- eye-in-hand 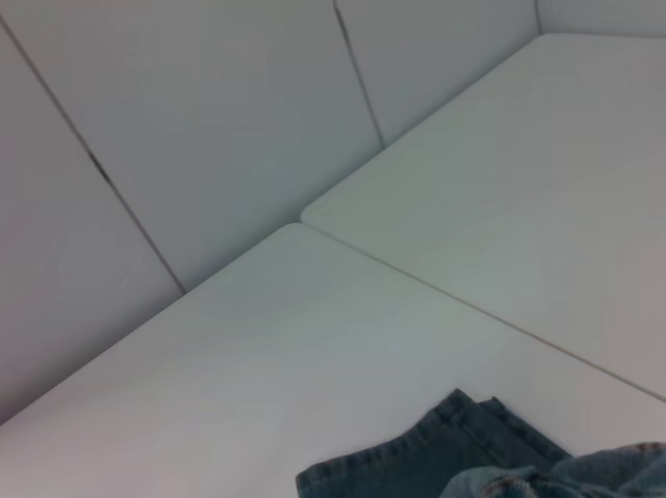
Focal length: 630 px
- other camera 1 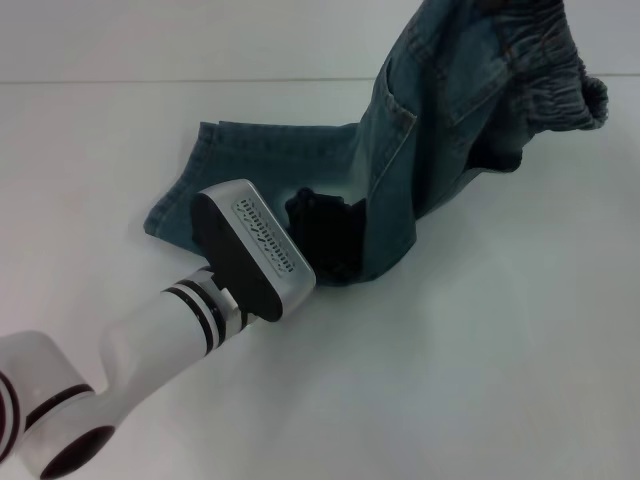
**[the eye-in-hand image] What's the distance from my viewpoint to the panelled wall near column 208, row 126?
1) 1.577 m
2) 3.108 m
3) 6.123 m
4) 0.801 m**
4

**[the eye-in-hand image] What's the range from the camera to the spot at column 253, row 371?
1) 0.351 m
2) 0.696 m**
2

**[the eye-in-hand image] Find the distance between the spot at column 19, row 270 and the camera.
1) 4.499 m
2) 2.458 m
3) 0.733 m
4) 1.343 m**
3

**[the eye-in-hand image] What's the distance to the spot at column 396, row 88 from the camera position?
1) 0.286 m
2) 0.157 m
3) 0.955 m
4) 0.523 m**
3

